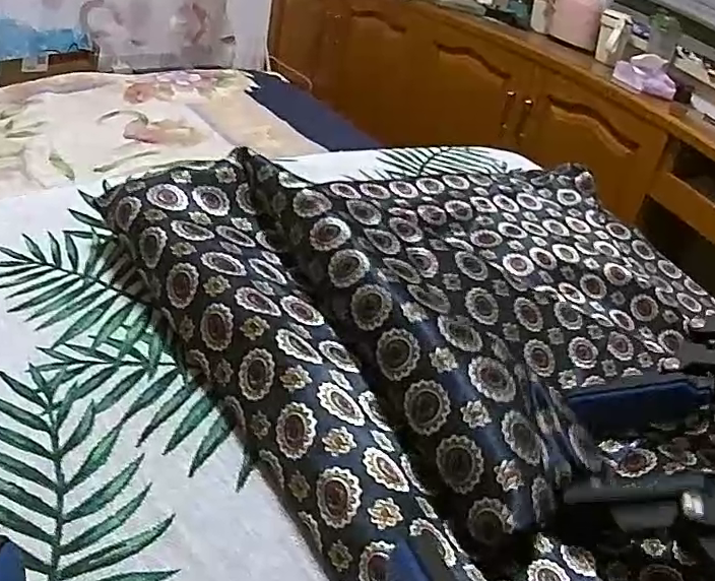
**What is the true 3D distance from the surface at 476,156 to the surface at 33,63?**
Approx. 1.529 metres.

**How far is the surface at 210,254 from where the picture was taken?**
Approx. 0.215 metres.

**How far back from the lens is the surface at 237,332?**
Approx. 0.190 metres.

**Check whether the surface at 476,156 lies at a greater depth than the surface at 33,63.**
Nope.

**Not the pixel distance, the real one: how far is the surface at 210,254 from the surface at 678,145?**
Approx. 1.286 metres.

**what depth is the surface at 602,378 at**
Approx. 0.253 metres.

